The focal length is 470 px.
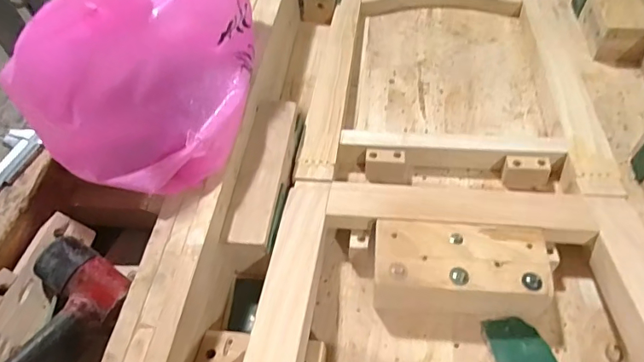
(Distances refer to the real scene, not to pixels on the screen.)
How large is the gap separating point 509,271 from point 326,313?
0.196 metres

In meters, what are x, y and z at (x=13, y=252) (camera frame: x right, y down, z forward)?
(-0.316, 0.073, 0.482)

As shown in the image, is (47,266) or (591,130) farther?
(591,130)

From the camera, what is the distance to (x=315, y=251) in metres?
0.485

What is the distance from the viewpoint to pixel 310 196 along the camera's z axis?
0.553m

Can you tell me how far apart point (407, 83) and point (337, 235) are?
291mm

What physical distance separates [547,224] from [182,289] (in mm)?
376

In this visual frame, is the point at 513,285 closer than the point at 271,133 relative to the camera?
Yes

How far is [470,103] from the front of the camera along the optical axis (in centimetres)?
70.6

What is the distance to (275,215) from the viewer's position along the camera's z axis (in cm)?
51.9

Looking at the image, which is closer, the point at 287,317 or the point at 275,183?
the point at 287,317

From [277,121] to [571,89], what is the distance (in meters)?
0.406

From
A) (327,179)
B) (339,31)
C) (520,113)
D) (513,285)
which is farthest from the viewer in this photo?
(339,31)

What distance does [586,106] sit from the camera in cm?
63.3

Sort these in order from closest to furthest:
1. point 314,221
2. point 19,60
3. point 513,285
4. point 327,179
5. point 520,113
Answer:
point 19,60, point 513,285, point 314,221, point 327,179, point 520,113

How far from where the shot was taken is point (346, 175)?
63.6 centimetres

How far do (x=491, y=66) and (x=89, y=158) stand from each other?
1.954 ft

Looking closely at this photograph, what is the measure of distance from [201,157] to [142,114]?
0.071 meters

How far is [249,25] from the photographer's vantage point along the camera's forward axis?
605 millimetres

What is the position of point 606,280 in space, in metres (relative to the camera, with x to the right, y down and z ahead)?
(0.287, 0.100, 0.479)

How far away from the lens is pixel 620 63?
2.399ft

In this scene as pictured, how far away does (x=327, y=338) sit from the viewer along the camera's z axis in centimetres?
50.3

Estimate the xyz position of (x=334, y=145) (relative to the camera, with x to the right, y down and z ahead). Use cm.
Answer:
(1.6, -4.6, 61.0)
